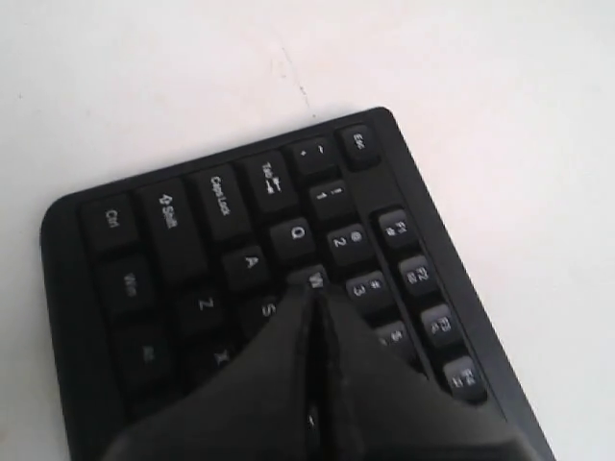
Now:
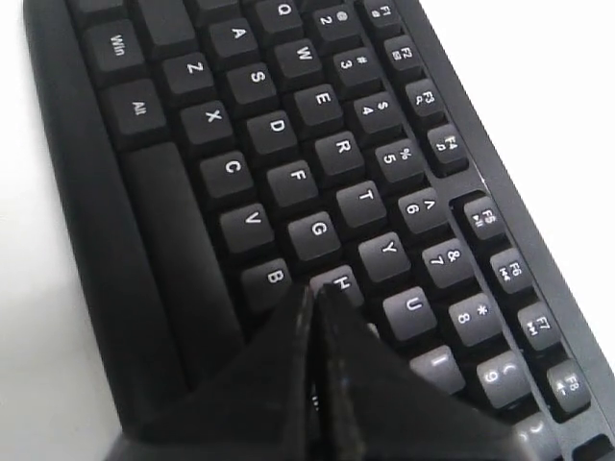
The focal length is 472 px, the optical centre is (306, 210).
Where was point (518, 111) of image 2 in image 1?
[544, 306]
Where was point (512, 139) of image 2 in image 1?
[538, 339]
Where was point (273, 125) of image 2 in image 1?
hidden
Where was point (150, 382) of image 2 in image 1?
out of view
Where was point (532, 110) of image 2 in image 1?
[560, 304]
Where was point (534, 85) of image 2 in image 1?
[561, 274]
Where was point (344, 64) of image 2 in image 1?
[358, 293]
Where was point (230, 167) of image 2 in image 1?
hidden
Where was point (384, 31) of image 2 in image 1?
[400, 250]
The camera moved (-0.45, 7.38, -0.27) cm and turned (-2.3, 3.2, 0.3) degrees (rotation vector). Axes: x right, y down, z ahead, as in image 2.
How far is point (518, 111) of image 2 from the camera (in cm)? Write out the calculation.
Match in image 1: (544, 306)
Lens distortion: small
Without the rotation = (544, 306) rotated by (2.3, -3.2, -0.3) degrees = (511, 283)
Disparity in y = 283 - 111 = 172 px
Pixels from centre = 283 - 210 = 73 px
Depth = (focal length * move down - pixels from centre * move ahead) / disparity = (472 * 7.38 - 73 * (-0.27)) / 172 = (3483.36 - (-19.71)) / 172 = 3503.07 / 172 = 20.4 cm
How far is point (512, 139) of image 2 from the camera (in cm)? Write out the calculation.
Match in image 1: (538, 339)
Lens distortion: small
Without the rotation = (538, 339) rotated by (2.3, -3.2, -0.3) degrees = (505, 315)
Disparity in y = 315 - 139 = 176 px
Pixels from centre = 315 - 210 = 105 px
Depth = (focal length * move down - pixels from centre * move ahead) / disparity = (472 * 7.38 - 105 * (-0.27)) / 176 = (3483.36 - (-28.35)) / 176 = 3511.71 / 176 = 20.0 cm
